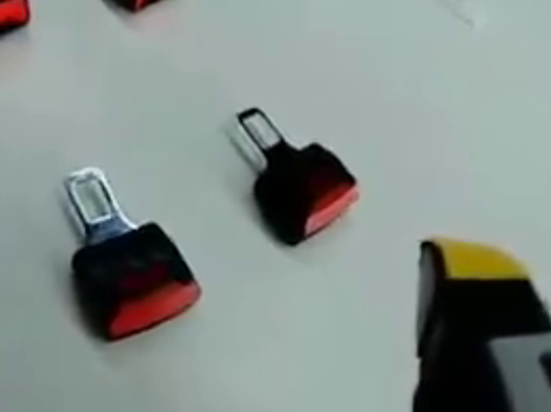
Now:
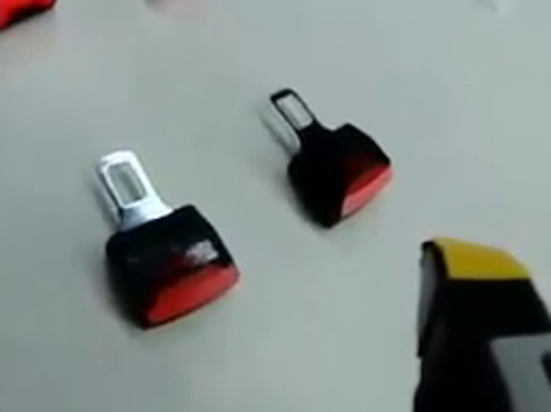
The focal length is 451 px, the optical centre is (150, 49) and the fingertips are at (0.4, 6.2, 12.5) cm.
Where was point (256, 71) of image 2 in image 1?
[226, 88]
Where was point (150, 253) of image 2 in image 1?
[114, 268]
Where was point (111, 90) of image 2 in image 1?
[82, 107]
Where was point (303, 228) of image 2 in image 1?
[267, 245]
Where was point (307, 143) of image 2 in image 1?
[273, 162]
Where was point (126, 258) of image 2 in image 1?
[91, 272]
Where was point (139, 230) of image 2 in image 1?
[104, 245]
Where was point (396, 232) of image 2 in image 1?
[361, 249]
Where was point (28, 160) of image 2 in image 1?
[0, 175]
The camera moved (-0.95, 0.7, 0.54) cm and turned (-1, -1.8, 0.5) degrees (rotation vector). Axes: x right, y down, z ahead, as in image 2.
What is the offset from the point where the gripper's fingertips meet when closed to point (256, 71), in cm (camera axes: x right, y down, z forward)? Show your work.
Match in image 1: (226, 88)
Lens distortion: too large to triangulate
Estimated depth ≈ 29.4 cm
Right of the camera ≈ 7.1 cm
Down from the camera ≈ 1.5 cm
From the fingertips = (right, down, depth) - fingertips = (7.1, 1.5, 29.4) - (0.4, 6.2, 12.5) = (6.7, -4.7, 16.9) cm
Would closing now pinch that exact spot? no
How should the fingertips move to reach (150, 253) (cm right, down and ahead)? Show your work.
Match in image 1: (114, 268)
Lens distortion: too large to triangulate
Estimated depth ≈ 18.2 cm
Right of the camera ≈ 0.0 cm
Down from the camera ≈ 8.9 cm
From the fingertips = (right, down, depth) - fingertips = (0.0, 8.9, 18.2) - (0.4, 6.2, 12.5) = (-0.4, 2.7, 5.7) cm
Would closing now pinch that exact spot? no
